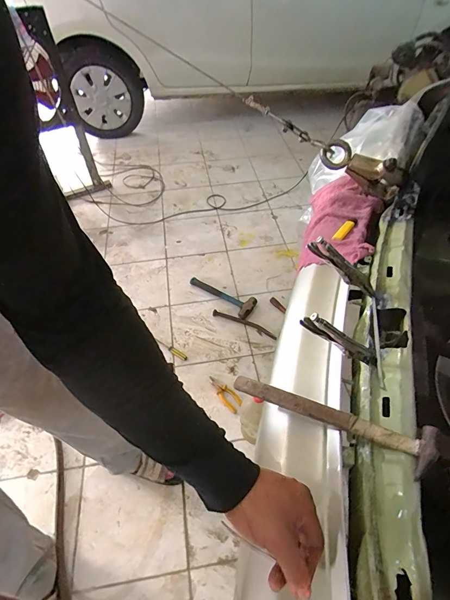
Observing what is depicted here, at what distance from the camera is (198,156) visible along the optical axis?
94.73 inches

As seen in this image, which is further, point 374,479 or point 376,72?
point 376,72

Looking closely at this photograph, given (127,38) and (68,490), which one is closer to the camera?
(68,490)

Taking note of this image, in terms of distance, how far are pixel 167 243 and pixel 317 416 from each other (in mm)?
1450

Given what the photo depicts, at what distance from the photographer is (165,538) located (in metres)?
0.948

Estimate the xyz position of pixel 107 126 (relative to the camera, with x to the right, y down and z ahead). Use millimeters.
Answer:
(-884, -1305, 2513)

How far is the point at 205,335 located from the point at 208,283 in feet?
0.935

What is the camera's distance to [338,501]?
40.6cm

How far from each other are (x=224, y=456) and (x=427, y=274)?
36.35 inches

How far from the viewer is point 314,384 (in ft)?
1.935

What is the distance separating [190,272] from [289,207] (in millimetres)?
773

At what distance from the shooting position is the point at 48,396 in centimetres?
61.7

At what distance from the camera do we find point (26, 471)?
1.056 metres

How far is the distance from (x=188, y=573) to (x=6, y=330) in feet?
2.711

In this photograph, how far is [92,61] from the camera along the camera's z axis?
2.295 metres

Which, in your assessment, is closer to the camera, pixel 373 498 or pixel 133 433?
pixel 133 433

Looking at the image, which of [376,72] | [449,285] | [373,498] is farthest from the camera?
[376,72]

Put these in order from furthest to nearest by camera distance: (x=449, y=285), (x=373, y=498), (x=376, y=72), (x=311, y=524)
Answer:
(x=376, y=72) → (x=449, y=285) → (x=373, y=498) → (x=311, y=524)

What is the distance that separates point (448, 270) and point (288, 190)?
1246mm

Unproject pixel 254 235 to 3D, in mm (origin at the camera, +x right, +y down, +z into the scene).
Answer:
(159, -356, 1834)

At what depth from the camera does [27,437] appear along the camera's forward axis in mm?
1123

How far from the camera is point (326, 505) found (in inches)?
16.40

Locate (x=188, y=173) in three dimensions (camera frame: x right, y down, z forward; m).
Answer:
(-0.243, -0.850, 2.249)
